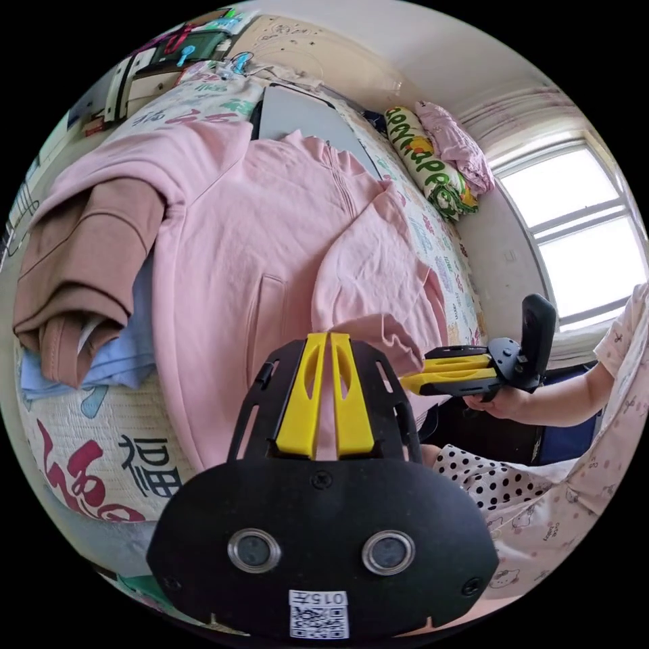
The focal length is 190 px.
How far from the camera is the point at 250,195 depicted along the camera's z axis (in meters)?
0.23

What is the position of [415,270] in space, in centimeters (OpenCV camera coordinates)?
(21.4, -14.8, 42.5)

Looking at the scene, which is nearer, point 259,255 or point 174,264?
point 174,264

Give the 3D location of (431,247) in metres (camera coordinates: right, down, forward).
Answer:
(0.400, -0.326, 0.631)

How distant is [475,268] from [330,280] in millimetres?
1345

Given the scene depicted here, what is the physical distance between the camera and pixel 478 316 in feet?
3.04

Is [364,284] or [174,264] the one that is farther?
[364,284]

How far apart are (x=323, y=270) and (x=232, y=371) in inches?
6.52

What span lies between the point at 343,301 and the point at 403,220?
34.5 centimetres

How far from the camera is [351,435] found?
0.06m

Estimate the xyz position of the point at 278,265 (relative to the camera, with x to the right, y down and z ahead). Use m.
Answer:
(-0.063, -0.084, 0.230)

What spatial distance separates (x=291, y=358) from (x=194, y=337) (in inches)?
5.11

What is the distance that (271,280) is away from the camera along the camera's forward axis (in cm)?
22.0

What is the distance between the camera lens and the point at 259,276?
8.39 inches

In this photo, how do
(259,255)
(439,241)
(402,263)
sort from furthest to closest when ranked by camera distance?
(439,241) → (402,263) → (259,255)

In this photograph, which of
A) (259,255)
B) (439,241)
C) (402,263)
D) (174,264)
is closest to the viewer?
(174,264)

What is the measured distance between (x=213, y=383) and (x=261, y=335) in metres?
0.07

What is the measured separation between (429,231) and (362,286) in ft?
2.10

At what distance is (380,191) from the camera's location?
16.44 inches

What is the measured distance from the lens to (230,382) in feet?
0.57

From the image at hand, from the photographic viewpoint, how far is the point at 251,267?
210 millimetres

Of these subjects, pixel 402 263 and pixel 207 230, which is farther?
pixel 402 263

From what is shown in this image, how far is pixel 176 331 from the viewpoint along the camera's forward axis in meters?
0.15
